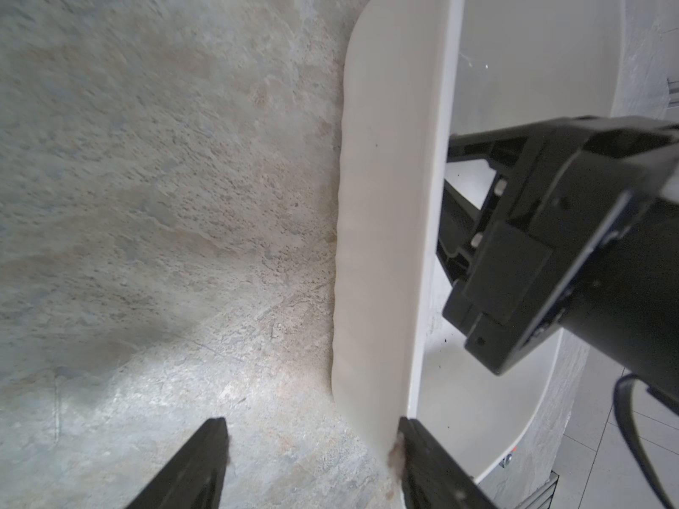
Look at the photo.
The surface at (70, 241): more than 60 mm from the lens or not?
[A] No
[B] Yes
B
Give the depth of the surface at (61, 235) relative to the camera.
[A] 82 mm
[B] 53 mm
A
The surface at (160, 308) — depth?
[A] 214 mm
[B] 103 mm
B
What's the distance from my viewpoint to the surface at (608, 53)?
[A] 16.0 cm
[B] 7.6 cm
A
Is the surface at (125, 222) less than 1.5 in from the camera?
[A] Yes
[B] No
B
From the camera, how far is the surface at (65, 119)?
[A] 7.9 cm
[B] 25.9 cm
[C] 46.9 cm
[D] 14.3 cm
A
